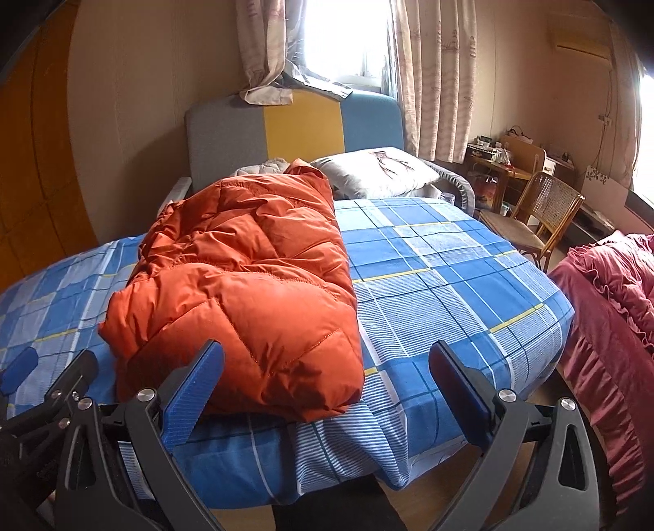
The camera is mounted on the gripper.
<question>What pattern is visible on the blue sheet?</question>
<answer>A plaid pattern</answer>
<question>Give the depth of the bed at 450,285 relative to the camera. No need to be exact.</question>
<answer>396 mm or so.</answer>
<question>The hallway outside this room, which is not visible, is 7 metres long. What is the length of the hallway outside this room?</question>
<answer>7 metres</answer>
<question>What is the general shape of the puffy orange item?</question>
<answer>It is a rounded, bulky heap with an irregular outline.</answer>
<question>Estimate how far the bed at 450,285 lies from the spot at pixel 355,62 in the physical scene. No need to be exact.</question>
<answer>approx 1571 mm</answer>
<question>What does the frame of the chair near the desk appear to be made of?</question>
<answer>Brown wood</answer>
